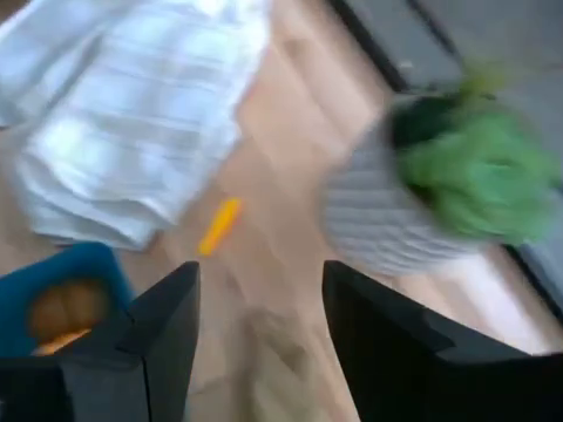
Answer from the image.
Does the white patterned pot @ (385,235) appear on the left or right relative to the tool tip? right
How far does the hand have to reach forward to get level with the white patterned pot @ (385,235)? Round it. Approximately 18 cm.
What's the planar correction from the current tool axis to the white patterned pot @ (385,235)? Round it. 11 cm to the right / 7 cm down.
